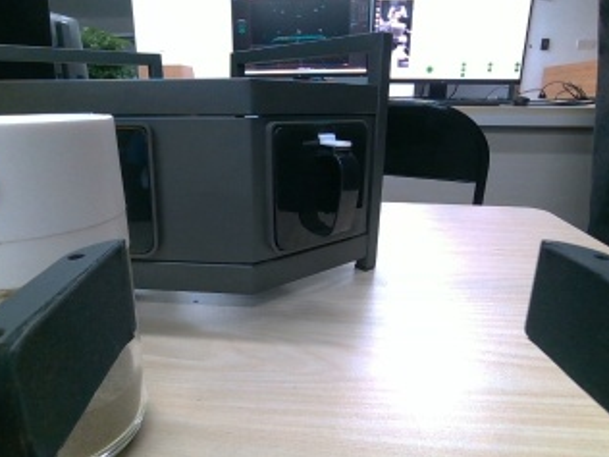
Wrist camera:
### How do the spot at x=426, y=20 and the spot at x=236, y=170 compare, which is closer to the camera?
spot at x=236, y=170

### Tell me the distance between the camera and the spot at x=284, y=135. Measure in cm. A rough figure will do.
25

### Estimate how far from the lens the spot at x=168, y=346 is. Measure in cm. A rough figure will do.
24

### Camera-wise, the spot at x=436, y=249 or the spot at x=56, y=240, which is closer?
spot at x=56, y=240

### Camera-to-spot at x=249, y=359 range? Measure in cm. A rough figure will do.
23

